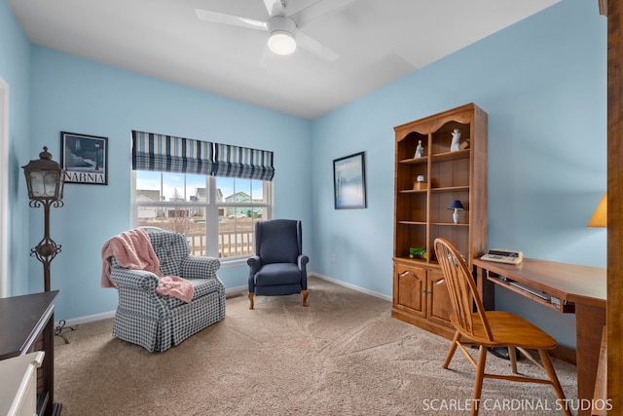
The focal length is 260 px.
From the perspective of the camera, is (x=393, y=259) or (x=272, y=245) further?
(x=272, y=245)

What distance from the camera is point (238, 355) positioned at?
2000 mm

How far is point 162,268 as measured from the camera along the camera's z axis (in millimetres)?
2596

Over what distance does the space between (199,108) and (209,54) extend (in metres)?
0.92

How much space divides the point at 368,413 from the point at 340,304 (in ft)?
5.33

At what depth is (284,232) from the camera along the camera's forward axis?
3.48 m

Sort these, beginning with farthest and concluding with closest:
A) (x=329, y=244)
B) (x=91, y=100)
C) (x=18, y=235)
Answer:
1. (x=329, y=244)
2. (x=91, y=100)
3. (x=18, y=235)

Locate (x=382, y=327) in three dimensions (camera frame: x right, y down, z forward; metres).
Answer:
(0.68, 1.15, 2.45)

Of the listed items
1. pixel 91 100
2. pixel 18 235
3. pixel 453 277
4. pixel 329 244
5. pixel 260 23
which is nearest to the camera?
pixel 453 277

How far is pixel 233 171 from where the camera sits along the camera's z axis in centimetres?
357

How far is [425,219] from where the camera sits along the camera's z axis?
2787 mm

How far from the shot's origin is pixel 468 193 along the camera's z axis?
2.43m

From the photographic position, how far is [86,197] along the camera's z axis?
261 cm

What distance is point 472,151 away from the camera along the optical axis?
2.12 metres

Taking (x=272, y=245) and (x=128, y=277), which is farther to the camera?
(x=272, y=245)

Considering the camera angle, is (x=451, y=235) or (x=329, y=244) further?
(x=329, y=244)

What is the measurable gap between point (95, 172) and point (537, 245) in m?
4.15

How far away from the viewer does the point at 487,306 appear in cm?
212

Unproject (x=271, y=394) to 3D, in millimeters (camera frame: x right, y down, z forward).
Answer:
(-251, 1154, 1589)

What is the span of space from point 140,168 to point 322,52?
234cm

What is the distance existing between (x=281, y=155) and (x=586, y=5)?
338 centimetres

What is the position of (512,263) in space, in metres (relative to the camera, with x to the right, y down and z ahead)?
(1.46, 0.40, 1.85)

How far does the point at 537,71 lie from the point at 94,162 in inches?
163
